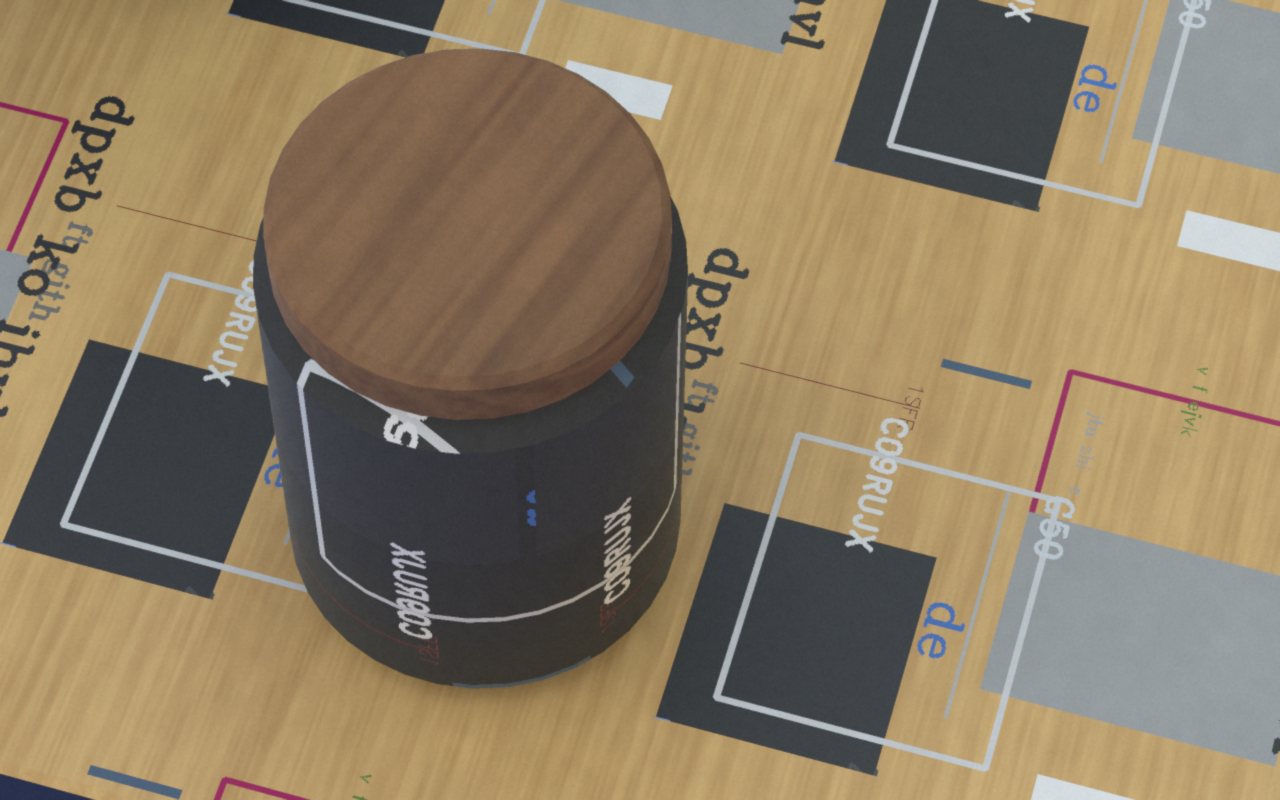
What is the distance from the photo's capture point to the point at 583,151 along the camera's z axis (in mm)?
770

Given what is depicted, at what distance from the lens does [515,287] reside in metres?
0.754

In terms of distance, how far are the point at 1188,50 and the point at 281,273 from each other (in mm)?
280

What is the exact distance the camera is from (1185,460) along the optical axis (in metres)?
0.884

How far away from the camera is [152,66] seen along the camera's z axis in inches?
36.89

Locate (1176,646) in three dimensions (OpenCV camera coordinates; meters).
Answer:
(0.118, 0.054, 0.860)

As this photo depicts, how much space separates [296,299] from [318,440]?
0.037 metres

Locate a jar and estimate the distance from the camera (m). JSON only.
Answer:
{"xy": [475, 364], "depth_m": 0.745}

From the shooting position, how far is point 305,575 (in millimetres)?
851

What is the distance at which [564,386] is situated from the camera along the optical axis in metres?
0.753

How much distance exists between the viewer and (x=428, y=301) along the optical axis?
29.62 inches

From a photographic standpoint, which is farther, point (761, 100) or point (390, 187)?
point (761, 100)

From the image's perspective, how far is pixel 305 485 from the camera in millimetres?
805

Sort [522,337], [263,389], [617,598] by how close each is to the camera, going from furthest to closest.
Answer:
[263,389] → [617,598] → [522,337]

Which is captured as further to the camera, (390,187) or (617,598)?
(617,598)

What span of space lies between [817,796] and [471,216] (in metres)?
0.161

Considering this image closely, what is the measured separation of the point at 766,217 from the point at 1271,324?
120 mm

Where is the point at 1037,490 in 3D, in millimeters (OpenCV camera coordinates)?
(89, 20, 879)
